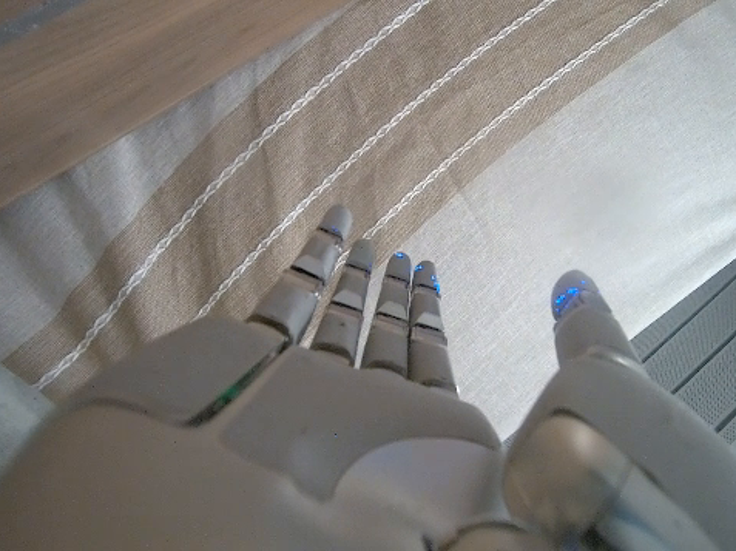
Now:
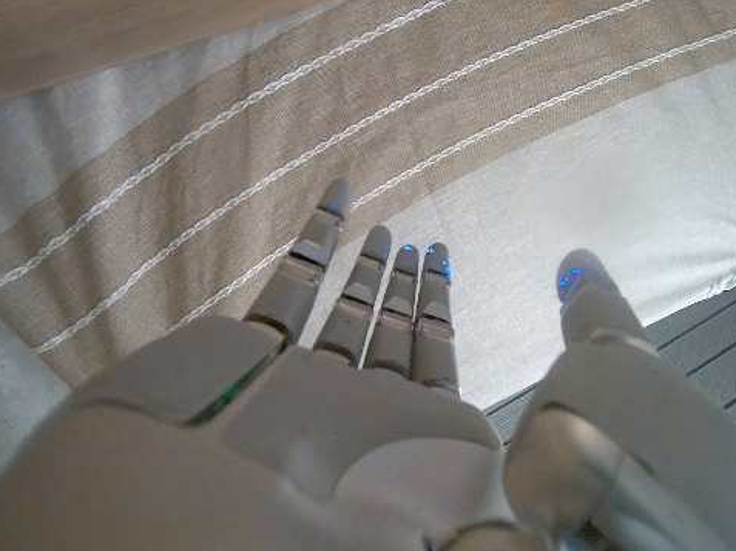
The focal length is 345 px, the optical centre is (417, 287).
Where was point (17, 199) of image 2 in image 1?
[58, 287]
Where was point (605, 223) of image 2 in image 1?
[646, 180]
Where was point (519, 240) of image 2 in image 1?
[558, 218]
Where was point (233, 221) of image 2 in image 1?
[268, 262]
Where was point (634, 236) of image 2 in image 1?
[679, 188]
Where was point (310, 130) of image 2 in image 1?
[329, 152]
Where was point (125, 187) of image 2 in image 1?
[158, 251]
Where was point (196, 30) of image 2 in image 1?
[203, 76]
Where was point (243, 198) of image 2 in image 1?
[273, 237]
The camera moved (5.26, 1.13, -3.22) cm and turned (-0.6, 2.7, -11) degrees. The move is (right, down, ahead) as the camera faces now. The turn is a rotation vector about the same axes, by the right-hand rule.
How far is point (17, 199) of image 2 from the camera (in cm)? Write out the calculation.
In image 1: (58, 287)
Lens distortion: small, but non-square pixels can throw off triangulation
Estimated depth ≈ 50.4 cm
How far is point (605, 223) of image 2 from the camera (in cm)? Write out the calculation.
In image 1: (646, 180)
Lens distortion: small, but non-square pixels can throw off triangulation
Estimated depth ≈ 77.9 cm
